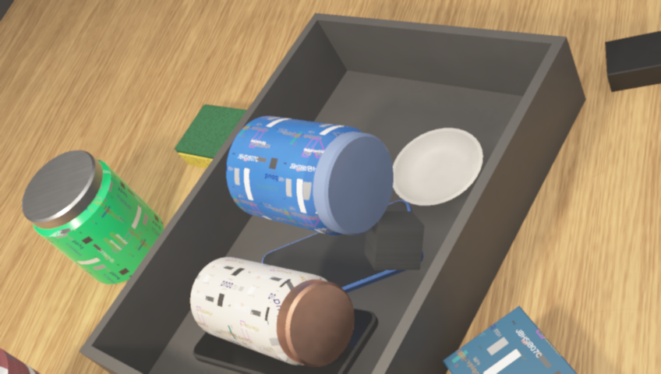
the jar at pixel x=273, y=311 observed depth: 563 mm
camera proximity the bowl at pixel x=436, y=167 vs point x=279, y=313: Point x=279, y=313
measured depth of point x=331, y=348: 571 mm
straight-line distance point x=336, y=356 to the bowl at pixel x=436, y=167: 215 mm
point-to-point distance point x=331, y=348–the jar at pixel x=273, y=311: 48 mm
point x=308, y=209 distance from viewpoint: 600 mm
depth reading for point x=182, y=273: 731 mm
